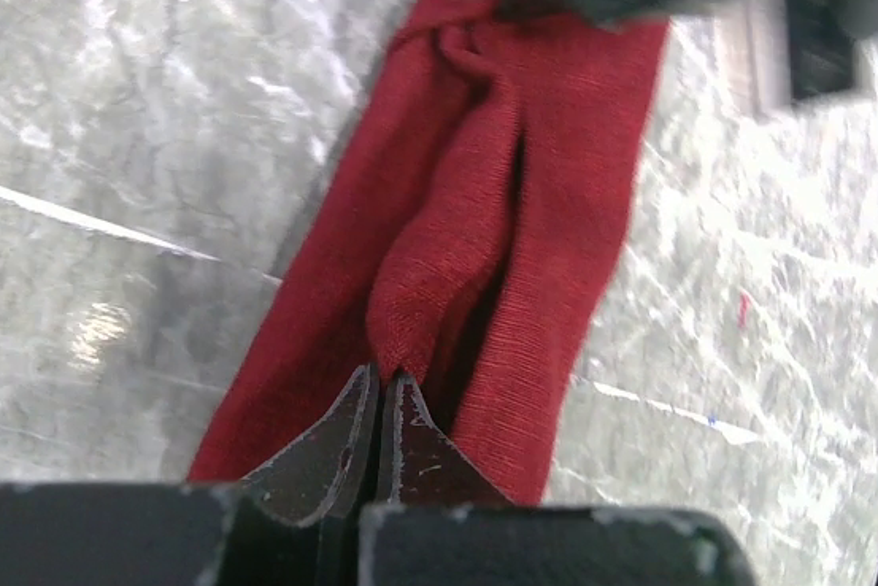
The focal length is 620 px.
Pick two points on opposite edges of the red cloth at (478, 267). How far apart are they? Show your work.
Actual size: about 9.4 cm
Opposite edges: (318, 217), (595, 305)
Apparent size = sqrt((595 - 318)^2 + (305 - 217)^2) = 291 px
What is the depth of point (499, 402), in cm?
17.8
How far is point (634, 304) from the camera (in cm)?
23.3
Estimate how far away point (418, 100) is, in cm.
19.2
